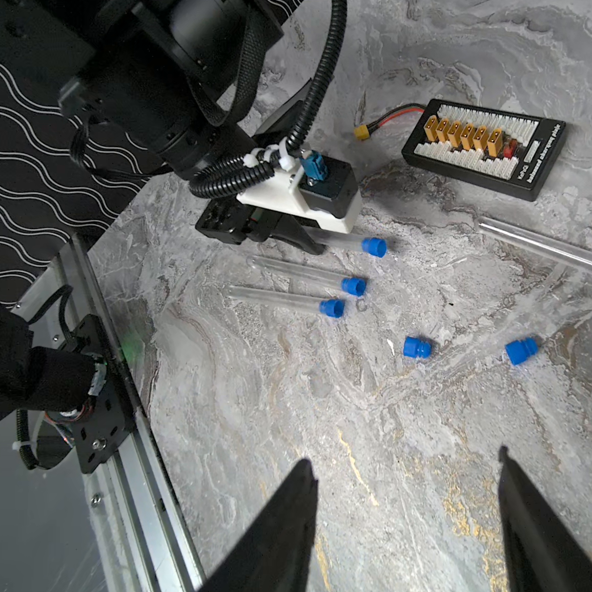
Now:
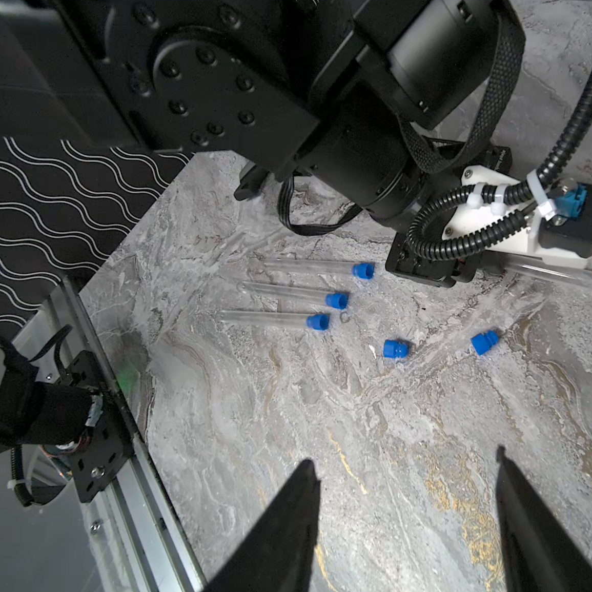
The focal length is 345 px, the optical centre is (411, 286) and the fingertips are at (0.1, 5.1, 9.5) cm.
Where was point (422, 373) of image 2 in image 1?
[445, 377]
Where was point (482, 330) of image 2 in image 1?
[518, 336]
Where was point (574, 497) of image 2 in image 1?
out of view
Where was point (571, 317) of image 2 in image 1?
out of view
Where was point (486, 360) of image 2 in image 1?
[521, 371]
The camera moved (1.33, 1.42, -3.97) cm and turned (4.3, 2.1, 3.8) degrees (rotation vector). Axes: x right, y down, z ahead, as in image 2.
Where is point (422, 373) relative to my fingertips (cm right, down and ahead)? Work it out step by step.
Match in image 1: (445, 377)
Lens distortion: small
With the camera's turn undone = (445, 377) rotated by (-4.3, -2.1, -3.8) degrees = (440, 403)
Parallax in y = 403 − 373 = 30 px
Pixels from centre = 403 − 286 = 117 px
Depth = (focal length × move down − pixels from centre × move ahead) / parallax = (345 × 1.42 − 117 × (-3.97)) / 30 = (489.9 − (-464.49)) / 30 = 954.39 / 30 = 31.8 cm
Right of the camera ≈ 1.0 cm
Down from the camera ≈ 7.5 cm
From the fingertips = (right, down, depth) − fingertips = (1.0, 7.5, 31.8) − (0.1, 5.1, 9.5) = (0.9, 2.4, 22.3) cm
Would the fingertips close on that exact spot? no
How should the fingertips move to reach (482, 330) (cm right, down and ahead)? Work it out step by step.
Match in image 1: (518, 336)
Lens distortion: small
With the camera's turn undone = (518, 336) rotated by (-4.3, -2.1, -3.8) degrees = (510, 355)
Parallax in x = 510 − 482 = 28 px
Pixels from centre = 510 − 411 = 99 px
Depth = (focal length × move right − pixels from centre × move ahead) / parallax = (345 × 1.33 − 99 × (-3.97)) / 28 = (458.85 − (-393.03)) / 28 = 851.88 / 28 = 30.4 cm
Right of the camera ≈ 6.3 cm
Down from the camera ≈ 3.6 cm
From the fingertips = (right, down, depth) − fingertips = (6.3, 3.6, 30.4) − (0.1, 5.1, 9.5) = (6.2, -1.5, 20.9) cm
Would the fingertips close on that exact spot? no
